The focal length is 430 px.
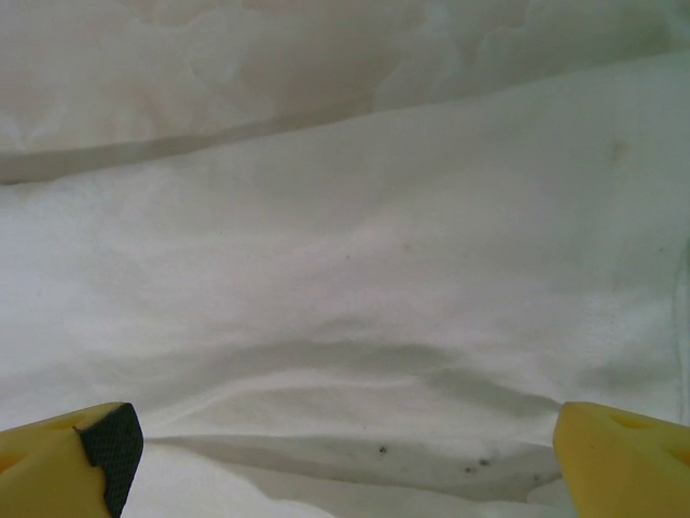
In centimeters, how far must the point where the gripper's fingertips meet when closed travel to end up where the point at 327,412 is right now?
6.1

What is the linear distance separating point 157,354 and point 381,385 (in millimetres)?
84

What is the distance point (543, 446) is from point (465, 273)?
0.211 feet

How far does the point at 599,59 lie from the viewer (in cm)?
11.7

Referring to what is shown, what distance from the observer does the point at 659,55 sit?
0.377ft

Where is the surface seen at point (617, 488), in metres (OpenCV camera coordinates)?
(0.048, 0.040, 0.074)

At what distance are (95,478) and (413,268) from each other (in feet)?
0.322

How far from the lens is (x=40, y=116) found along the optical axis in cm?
15.0

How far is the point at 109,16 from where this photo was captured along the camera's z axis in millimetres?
139

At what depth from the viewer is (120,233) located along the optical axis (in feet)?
0.499

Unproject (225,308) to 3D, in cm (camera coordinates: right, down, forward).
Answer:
(-4.2, 1.6, 15.1)

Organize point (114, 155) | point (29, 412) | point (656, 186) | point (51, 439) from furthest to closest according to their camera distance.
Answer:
point (29, 412), point (114, 155), point (656, 186), point (51, 439)

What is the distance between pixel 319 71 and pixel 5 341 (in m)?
0.162

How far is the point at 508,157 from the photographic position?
126mm

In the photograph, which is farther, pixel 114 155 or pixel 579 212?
pixel 114 155

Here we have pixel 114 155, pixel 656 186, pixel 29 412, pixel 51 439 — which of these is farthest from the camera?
pixel 29 412

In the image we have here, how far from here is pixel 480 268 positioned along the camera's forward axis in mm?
133

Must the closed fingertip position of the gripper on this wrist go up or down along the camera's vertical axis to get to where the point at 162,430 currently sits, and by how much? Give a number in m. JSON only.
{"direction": "down", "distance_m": 0.030}

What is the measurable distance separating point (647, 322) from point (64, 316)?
0.667ft

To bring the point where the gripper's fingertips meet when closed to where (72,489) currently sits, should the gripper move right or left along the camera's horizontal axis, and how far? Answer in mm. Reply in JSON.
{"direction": "left", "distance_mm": 48}

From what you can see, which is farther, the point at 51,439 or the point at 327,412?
the point at 327,412

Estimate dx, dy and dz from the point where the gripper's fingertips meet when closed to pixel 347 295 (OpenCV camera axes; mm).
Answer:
(0, -25, 49)

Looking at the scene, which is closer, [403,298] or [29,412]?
[403,298]

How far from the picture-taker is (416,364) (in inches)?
5.60

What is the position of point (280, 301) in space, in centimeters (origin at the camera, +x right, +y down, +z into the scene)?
(-2.2, 1.3, 14.7)

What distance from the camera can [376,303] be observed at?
14.1cm
